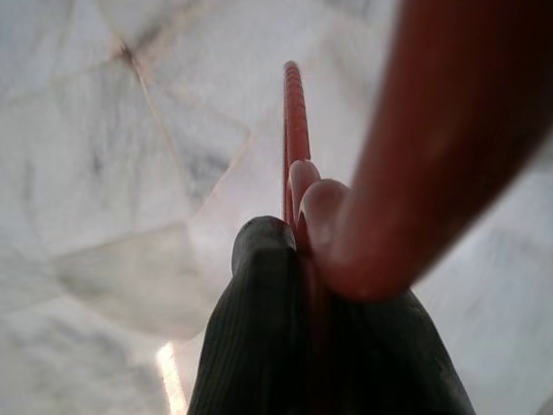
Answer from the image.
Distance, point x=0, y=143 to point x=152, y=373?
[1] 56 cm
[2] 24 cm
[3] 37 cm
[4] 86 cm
[1]
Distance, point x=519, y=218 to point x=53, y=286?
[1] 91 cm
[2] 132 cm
[1]
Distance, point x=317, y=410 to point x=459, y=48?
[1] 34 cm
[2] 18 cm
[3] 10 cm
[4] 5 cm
[3]
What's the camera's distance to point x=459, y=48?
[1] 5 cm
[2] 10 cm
[2]
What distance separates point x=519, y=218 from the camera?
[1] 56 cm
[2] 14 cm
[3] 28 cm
[1]
